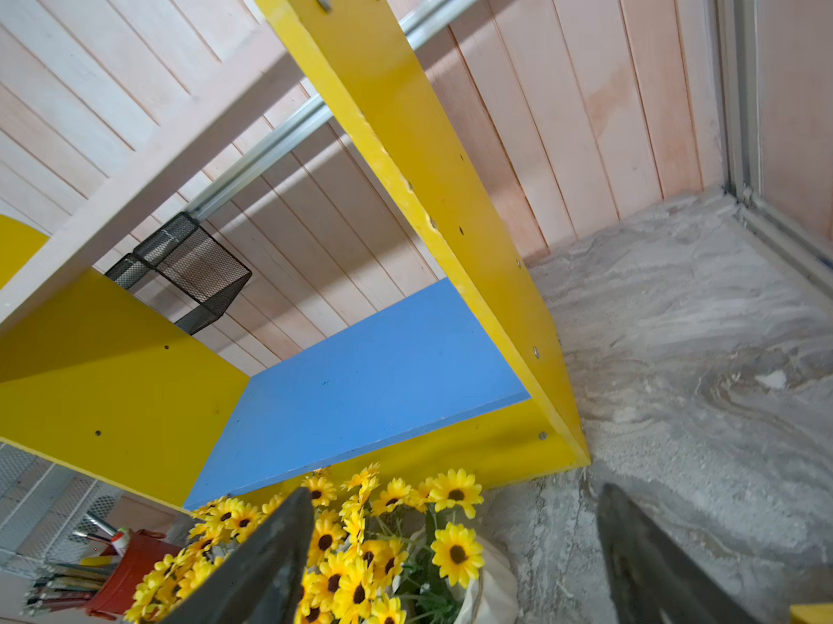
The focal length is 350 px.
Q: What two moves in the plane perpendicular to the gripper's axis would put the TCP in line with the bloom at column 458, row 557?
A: 1 mm left and 180 mm down.
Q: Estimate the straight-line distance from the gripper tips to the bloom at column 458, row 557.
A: Roughly 202 mm.
